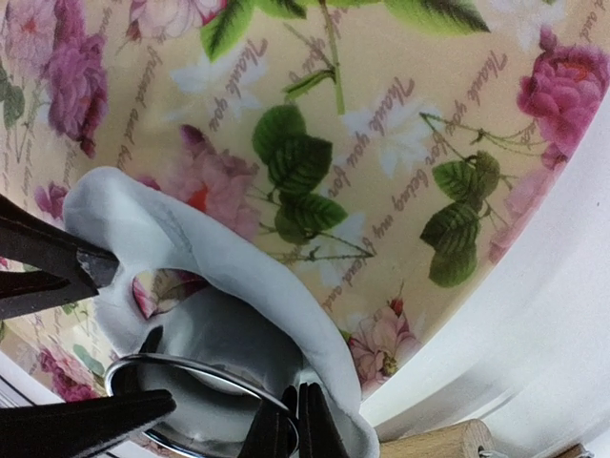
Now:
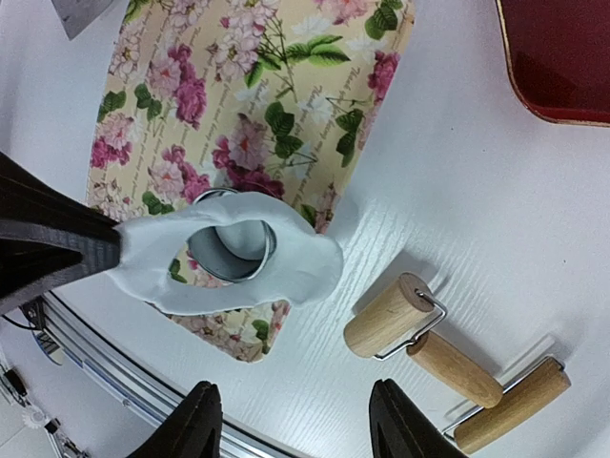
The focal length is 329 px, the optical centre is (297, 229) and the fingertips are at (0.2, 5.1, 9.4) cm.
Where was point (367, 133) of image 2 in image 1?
[517, 230]
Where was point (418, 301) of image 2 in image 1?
out of view
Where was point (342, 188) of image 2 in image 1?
[430, 330]
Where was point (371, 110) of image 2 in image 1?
[535, 175]
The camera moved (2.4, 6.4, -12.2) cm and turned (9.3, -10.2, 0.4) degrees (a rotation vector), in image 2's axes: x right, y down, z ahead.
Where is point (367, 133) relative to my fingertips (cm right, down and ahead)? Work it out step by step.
In image 1: (517, 230)
Lens distortion: noticeable, but triangulation still works here
Without the rotation = (517, 230) rotated by (-9.3, 10.2, -0.4) degrees = (619, 286)
Parallax in x = 619 - 367 = 252 px
Pixels from centre = 619 - 297 = 322 px
Depth = (focal length * move right - pixels from centre * move ahead) / parallax = (329 * 2.4 - 322 * (-12.2)) / 252 = (789.6 - (-3928.4)) / 252 = 4718 / 252 = 18.7 cm
Right of the camera: about 4.1 cm
Down from the camera: about -5.7 cm
Offset = (right, down, depth) - fingertips = (4.1, -5.7, 18.7) - (0.2, 5.1, 9.4) = (3.9, -10.8, 9.3) cm
Would closing now pinch that exact spot? no
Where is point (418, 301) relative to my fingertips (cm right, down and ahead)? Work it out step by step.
In image 1: out of view, so can't triangulate
Depth by eye: about 18.0 cm
Right of the camera: about 7.1 cm
Down from the camera: about 4.2 cm
Offset = (right, down, depth) - fingertips = (7.1, 4.2, 18.0) - (0.2, 5.1, 9.4) = (6.9, -0.9, 8.6) cm
Would closing now pinch that exact spot? no
